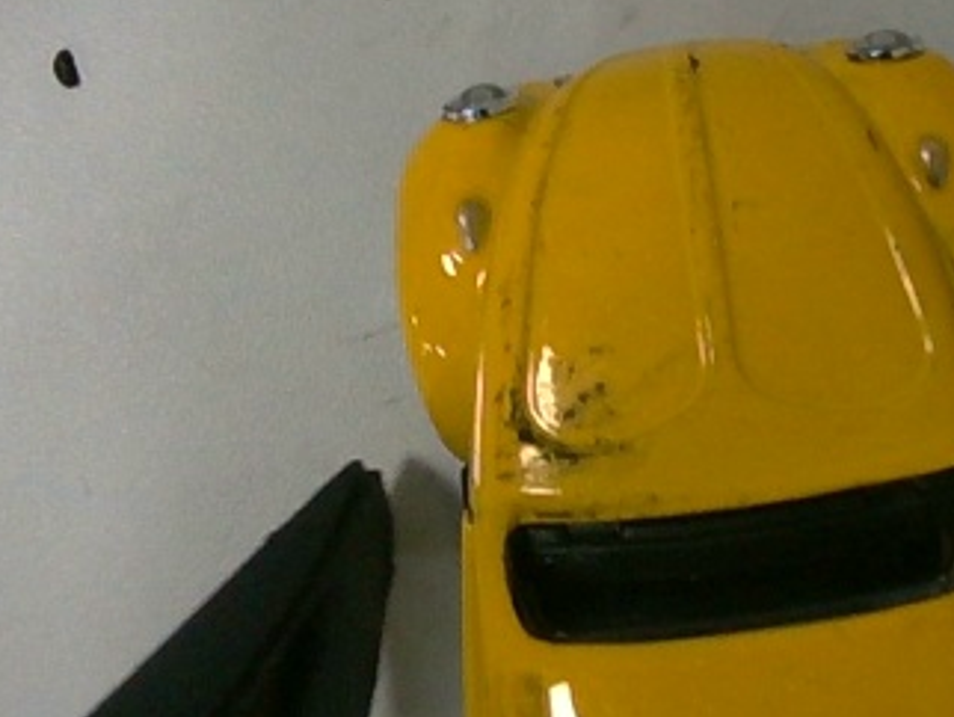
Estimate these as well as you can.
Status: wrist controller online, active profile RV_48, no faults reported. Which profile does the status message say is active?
The active profile is RV_48.
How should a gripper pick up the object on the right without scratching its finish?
Grip it gently by the sides.
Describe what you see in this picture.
A yellow toy car with scuffed paint sits on a pale grey surface, with a dark pointed gripper finger beside it and a small dark spot at the upper left.
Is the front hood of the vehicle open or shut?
The hood is shut.
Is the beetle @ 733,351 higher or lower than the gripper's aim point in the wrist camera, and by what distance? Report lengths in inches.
Up: 0.8 in.
